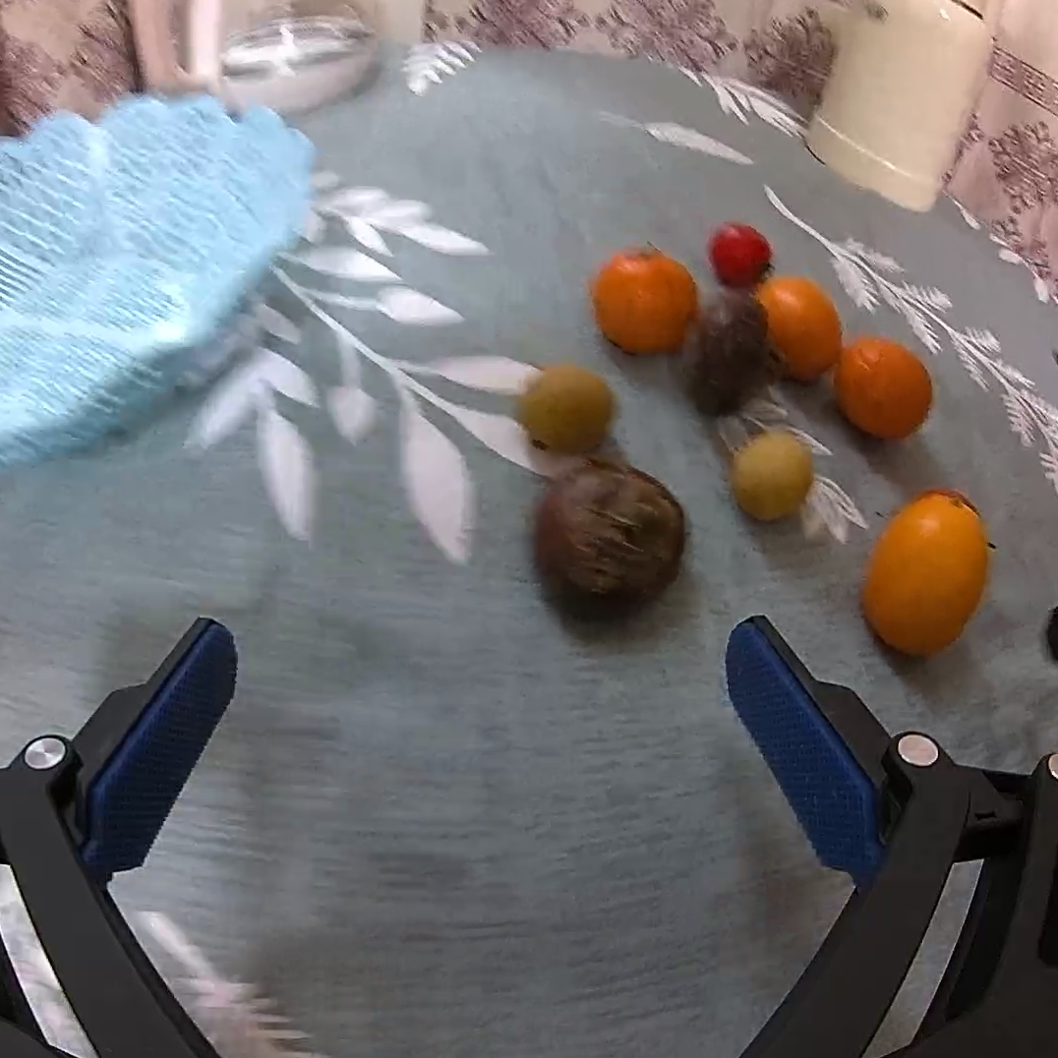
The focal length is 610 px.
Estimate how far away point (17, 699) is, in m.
0.11
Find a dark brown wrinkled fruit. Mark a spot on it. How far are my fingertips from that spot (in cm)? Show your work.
Where the fingertips would meet: at (475, 612), depth ~ 13.1 cm
Dark brown wrinkled fruit: at (610, 526), depth ~ 14.2 cm
Ahead = object depth - fingertip depth = 14.2 - 13.1 = 1.1 cm
Right of the fingertips ~ 3.2 cm
Down from the fingertips ~ -1.8 cm
Distance = sqrt(ahead**2 + right**2 + down**2) = sqrt(1.1**2 + 3.2**2 + (-1.8)**2) = 3.8 cm
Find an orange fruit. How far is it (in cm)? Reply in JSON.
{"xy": [883, 384], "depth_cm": 17.5}
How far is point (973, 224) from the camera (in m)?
0.36
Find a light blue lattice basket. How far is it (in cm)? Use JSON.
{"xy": [26, 305], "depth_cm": 20.6}
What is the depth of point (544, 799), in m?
0.12
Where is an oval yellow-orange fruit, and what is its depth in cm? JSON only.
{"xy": [926, 566], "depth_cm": 12.5}
